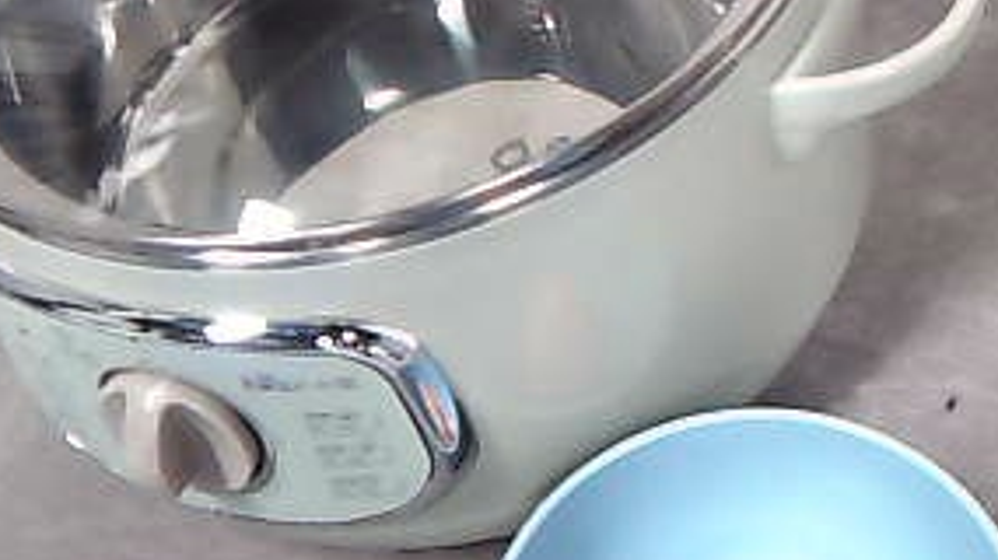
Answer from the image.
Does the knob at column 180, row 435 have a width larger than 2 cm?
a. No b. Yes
b
